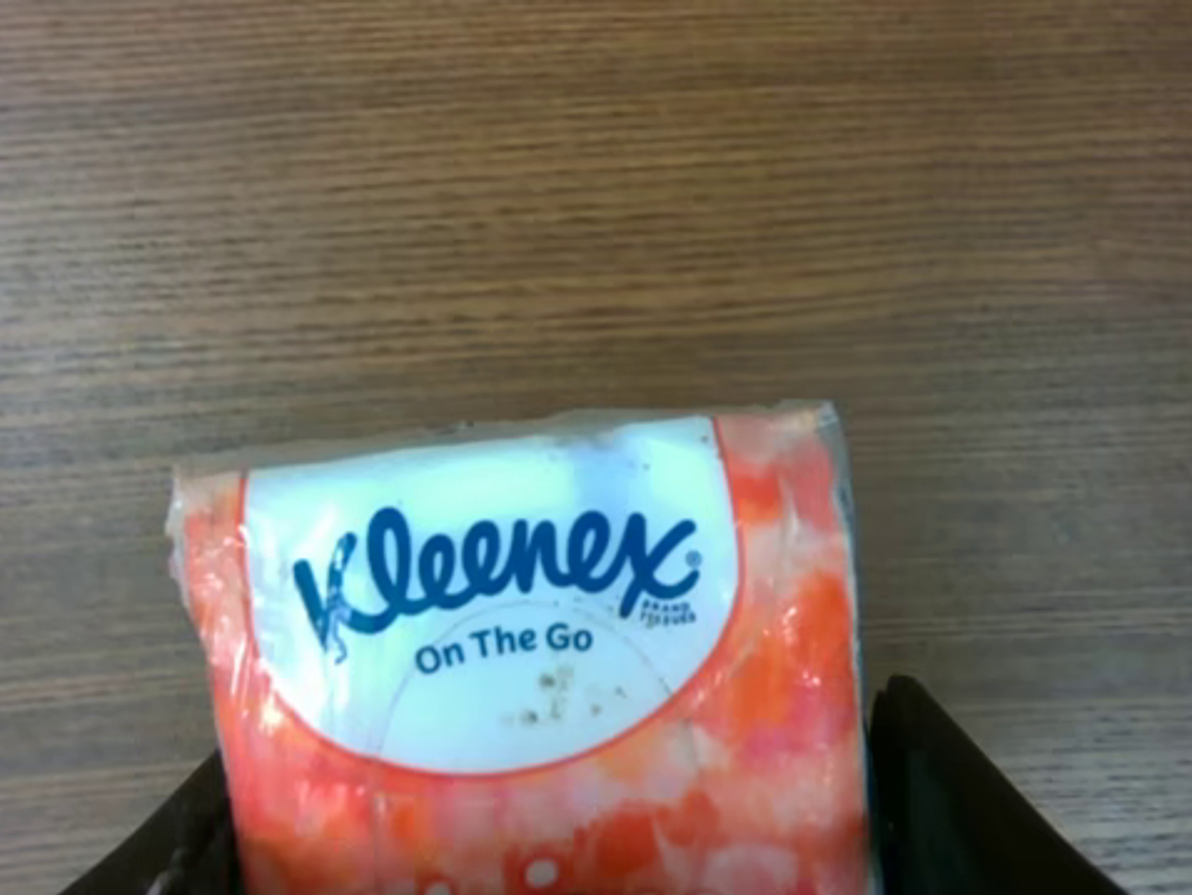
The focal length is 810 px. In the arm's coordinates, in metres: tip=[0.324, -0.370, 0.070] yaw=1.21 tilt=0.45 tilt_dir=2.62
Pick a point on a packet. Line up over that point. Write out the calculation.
Packet: pixel (522, 612)
Going straight down, the gripper lands at: (606, 736)
Offset right in the picture ≈ -0.009 m
Offset up in the picture ≈ 0.020 m
Picture right, in the arm's axes = (cos(yaw), sin(yaw)) = (cos(1.21), sin(1.21)) = (0.353, 0.936)
Picture up, in the arm's axes = (-sin(yaw), cos(yaw)) = (-0.936, 0.353)
Move = offset right × picture right + offset up × picture up = -0.009 × (0.353, 0.936) + 0.020 × (-0.936, 0.353) = (-0.022, -0.001) m
Target = tip + move = (0.324, -0.370) + (-0.022, -0.001) = (0.302, -0.371) m
Distance to move = √((-0.022)² + (-0.001)²) = 0.022 m
Lined up before the move (within 0.02 m)? 0.022 ≥ 0.02, so no
